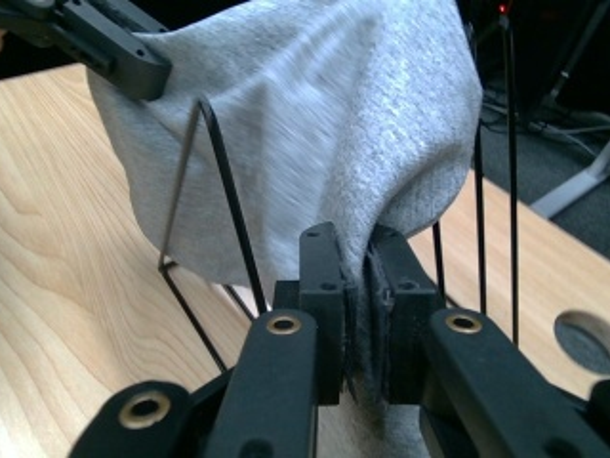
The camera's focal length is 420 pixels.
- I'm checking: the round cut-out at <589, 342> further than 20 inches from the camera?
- No.
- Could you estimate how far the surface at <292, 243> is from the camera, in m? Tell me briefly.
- The surface at <292, 243> lies at roughly 0.157 meters from the camera.
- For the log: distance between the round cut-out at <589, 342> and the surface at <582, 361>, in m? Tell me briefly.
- Between the round cut-out at <589, 342> and the surface at <582, 361>, the distance is 0.023 meters.
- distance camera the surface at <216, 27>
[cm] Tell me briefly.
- Looking through the camera, the surface at <216, 27> is about 15.4 centimeters away.
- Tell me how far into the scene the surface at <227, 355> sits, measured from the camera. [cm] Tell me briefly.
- The surface at <227, 355> lies at roughly 25.8 centimeters from the camera.
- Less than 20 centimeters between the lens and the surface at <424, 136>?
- Yes.
